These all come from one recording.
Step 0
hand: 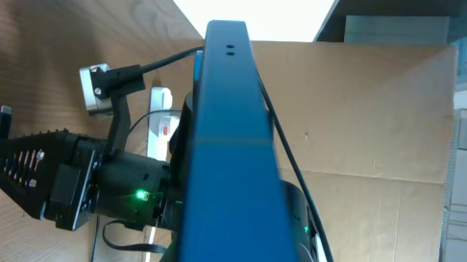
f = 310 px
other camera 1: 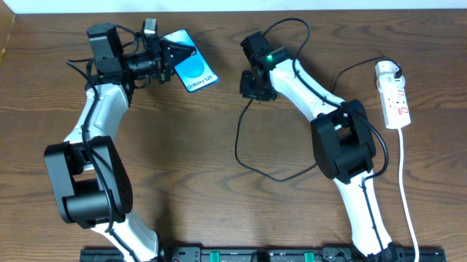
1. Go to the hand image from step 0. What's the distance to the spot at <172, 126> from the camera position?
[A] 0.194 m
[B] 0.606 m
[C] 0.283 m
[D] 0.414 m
B
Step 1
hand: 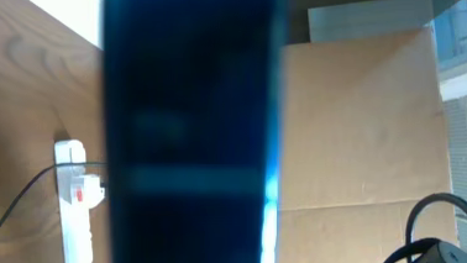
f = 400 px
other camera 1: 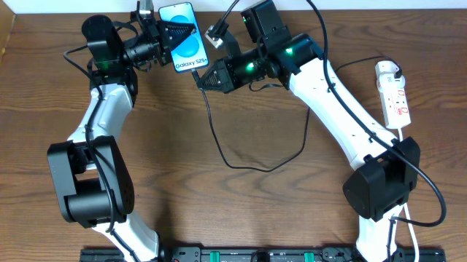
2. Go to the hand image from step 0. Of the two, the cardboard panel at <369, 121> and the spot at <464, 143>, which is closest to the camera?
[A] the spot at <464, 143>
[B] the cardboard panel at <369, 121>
B
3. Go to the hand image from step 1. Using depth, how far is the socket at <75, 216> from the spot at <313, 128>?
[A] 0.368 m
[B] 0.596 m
B
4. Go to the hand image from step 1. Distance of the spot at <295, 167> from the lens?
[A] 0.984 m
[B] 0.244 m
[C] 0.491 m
A
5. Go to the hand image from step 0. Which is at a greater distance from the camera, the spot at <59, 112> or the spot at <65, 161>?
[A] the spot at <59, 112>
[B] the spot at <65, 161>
A
